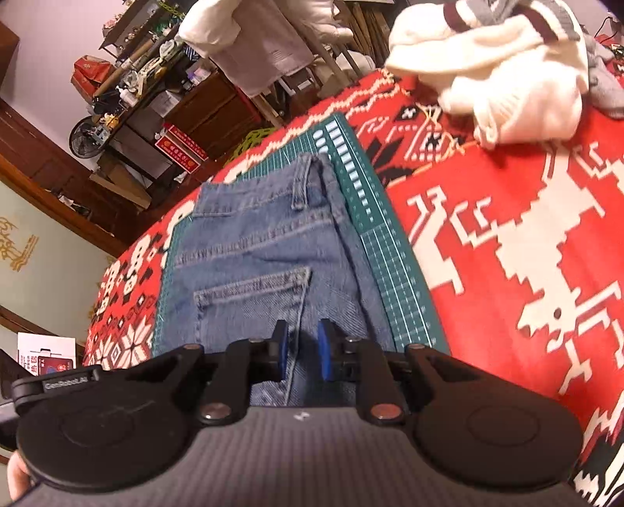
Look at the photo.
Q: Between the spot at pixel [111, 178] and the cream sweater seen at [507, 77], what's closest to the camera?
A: cream sweater seen at [507, 77]
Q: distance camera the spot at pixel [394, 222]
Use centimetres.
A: 19.5
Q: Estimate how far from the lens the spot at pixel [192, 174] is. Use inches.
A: 80.8
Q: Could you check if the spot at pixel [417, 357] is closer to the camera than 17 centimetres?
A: yes
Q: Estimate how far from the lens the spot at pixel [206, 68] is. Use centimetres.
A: 139.7
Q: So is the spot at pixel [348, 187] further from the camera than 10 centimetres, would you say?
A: yes
